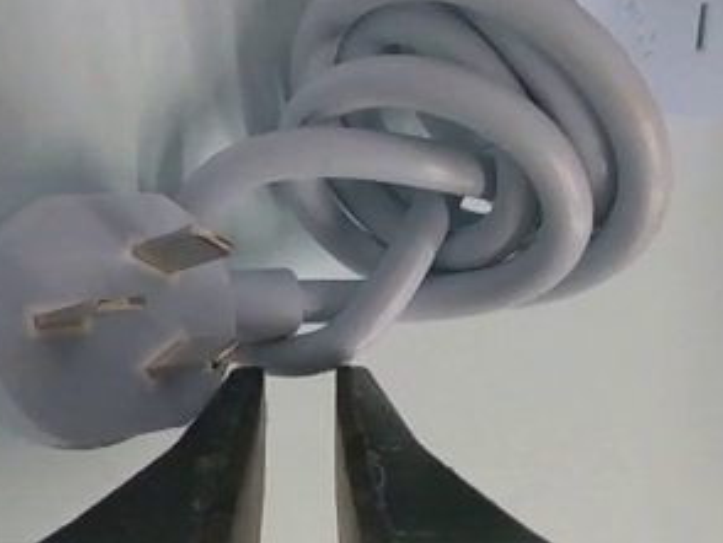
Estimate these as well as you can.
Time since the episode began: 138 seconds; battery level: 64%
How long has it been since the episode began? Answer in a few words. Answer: 138 seconds
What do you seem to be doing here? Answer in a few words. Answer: Picking up a power cord
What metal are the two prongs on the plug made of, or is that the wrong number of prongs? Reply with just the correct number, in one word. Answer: Three
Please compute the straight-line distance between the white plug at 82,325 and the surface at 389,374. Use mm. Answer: roughly 79 mm
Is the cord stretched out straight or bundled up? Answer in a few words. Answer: Bundled up in loops
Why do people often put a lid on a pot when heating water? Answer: A lid keeps the heat in, so the water boils faster.
